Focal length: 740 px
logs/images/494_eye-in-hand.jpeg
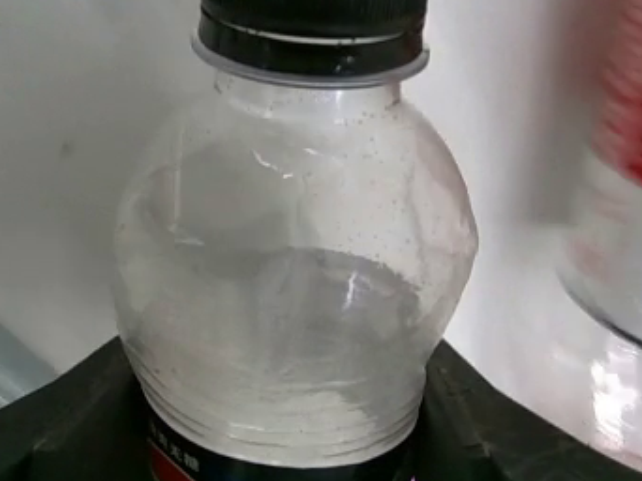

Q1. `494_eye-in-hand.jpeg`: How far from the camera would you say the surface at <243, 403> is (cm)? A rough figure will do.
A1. roughly 10 centimetres

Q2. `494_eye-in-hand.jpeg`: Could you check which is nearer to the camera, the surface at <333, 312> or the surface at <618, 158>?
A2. the surface at <333, 312>

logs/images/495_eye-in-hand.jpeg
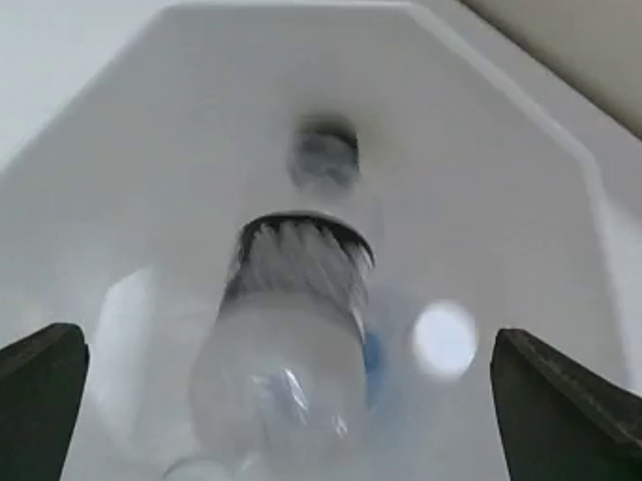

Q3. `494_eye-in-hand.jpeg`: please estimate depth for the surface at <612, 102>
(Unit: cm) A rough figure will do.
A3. roughly 16 centimetres

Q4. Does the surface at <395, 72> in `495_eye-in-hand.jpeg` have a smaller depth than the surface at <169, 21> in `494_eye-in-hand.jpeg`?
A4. no

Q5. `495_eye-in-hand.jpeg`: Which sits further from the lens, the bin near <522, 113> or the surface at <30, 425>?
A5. the bin near <522, 113>

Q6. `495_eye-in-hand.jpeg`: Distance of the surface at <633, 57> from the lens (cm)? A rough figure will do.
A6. roughly 58 centimetres

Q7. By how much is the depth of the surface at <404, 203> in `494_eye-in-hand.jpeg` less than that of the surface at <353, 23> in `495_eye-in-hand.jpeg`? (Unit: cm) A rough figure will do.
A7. 16 centimetres

